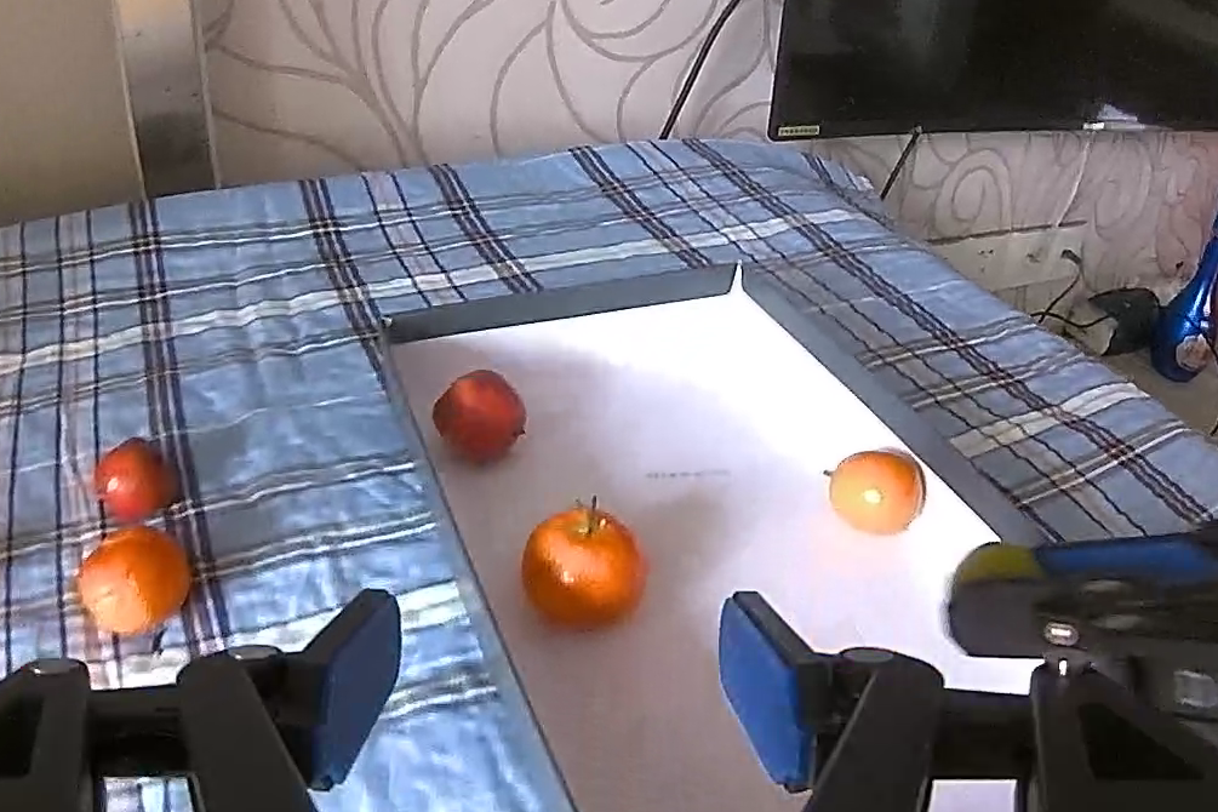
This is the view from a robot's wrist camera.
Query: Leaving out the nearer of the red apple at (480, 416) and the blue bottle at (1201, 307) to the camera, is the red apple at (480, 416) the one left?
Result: no
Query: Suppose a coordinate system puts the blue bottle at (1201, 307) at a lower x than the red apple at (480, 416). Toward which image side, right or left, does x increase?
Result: left
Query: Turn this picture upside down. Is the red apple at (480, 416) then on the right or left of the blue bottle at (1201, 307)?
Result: right
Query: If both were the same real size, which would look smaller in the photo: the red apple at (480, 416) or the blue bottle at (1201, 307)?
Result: the blue bottle
